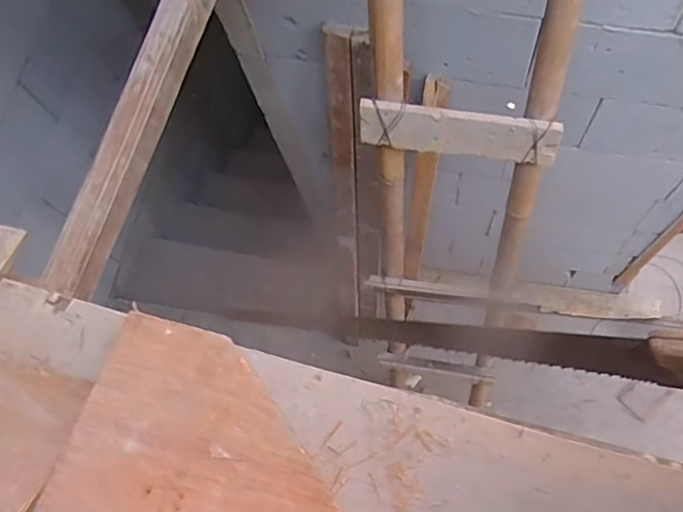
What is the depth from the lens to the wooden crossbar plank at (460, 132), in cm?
96.1
